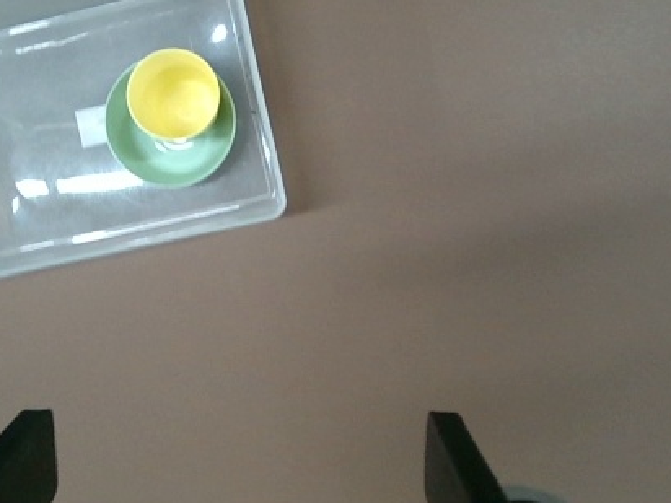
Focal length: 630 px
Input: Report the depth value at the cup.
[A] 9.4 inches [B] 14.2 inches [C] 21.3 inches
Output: [C] 21.3 inches
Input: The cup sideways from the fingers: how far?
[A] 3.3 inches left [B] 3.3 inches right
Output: [A] 3.3 inches left
